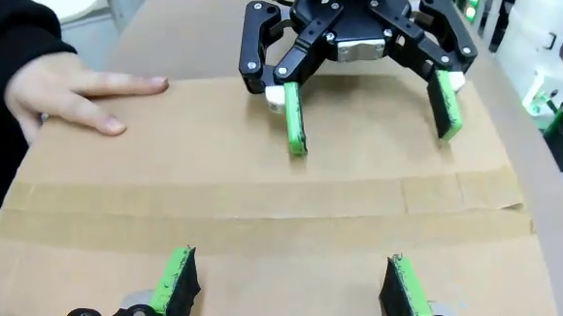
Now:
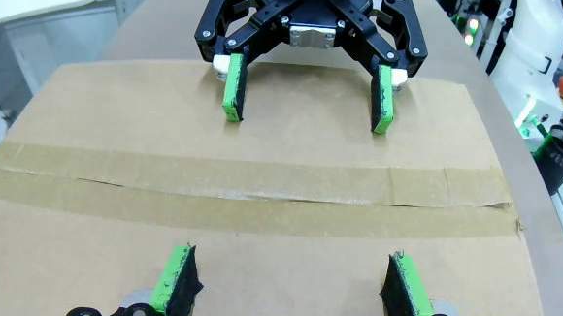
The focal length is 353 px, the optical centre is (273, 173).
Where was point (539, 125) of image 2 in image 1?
[548, 101]
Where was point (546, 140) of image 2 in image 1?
[557, 116]
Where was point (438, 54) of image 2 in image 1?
hidden
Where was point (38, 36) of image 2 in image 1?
hidden
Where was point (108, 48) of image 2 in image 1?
[110, 63]
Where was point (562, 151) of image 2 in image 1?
out of view
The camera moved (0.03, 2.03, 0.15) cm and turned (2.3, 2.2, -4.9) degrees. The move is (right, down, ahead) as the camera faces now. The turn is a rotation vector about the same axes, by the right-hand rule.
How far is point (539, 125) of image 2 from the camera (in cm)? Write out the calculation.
In image 1: (548, 101)
Lens distortion: too large to triangulate
Estimated depth ≈ 53.7 cm
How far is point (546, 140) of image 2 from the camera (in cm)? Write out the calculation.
In image 1: (557, 116)
Lens distortion: too large to triangulate
Estimated depth ≈ 46.4 cm
